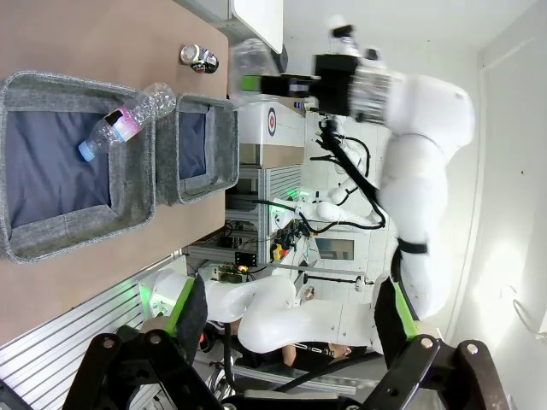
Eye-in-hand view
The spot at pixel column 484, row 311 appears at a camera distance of 2.4 metres.
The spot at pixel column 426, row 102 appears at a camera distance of 0.4 metres.
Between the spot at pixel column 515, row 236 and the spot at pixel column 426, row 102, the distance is 2.4 metres.
